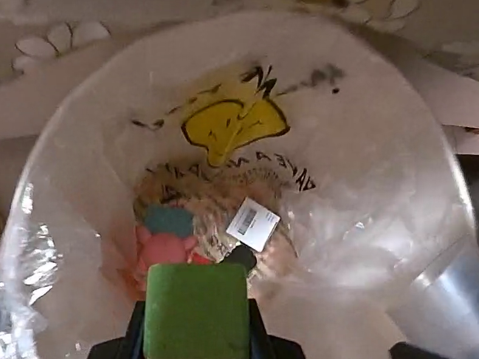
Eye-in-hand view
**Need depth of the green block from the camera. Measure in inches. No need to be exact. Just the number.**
4

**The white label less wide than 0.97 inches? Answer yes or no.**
No.

